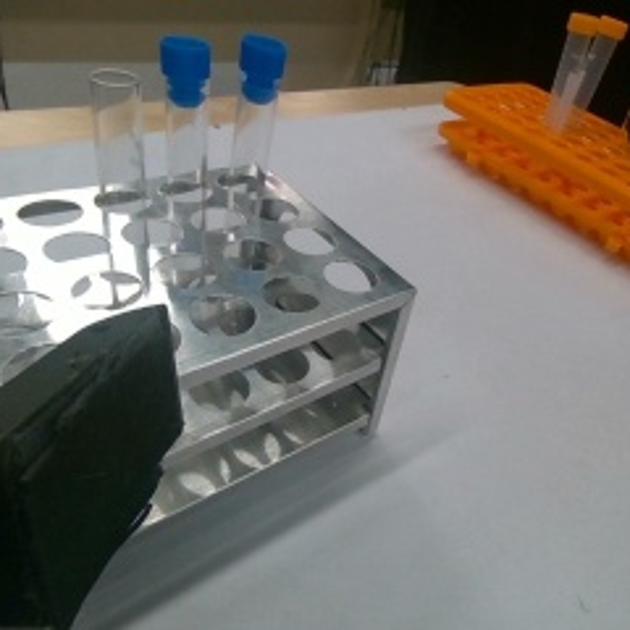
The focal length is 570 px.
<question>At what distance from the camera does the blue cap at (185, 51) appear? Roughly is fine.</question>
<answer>About 18 cm</answer>
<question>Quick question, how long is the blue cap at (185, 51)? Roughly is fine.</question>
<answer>About 2 cm</answer>
